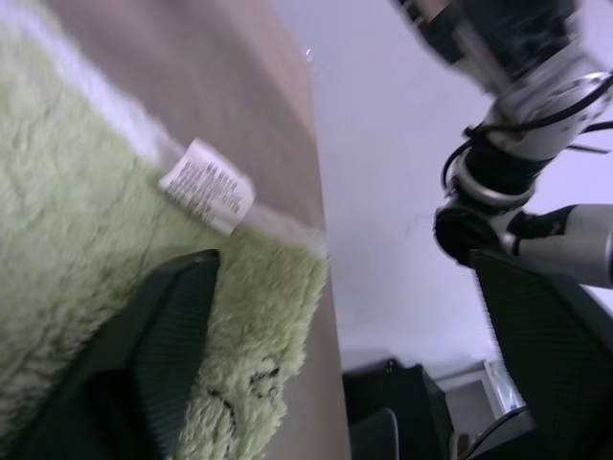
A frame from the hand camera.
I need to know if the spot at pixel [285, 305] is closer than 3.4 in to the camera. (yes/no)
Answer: No
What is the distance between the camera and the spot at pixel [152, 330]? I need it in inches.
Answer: ~2.5 in
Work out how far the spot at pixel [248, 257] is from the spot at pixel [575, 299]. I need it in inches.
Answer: ~3.4 in
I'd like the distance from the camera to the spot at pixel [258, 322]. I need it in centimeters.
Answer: ~10.5 cm
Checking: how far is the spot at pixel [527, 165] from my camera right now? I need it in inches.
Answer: ~10.5 in
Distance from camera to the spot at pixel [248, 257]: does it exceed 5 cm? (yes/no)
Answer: Yes
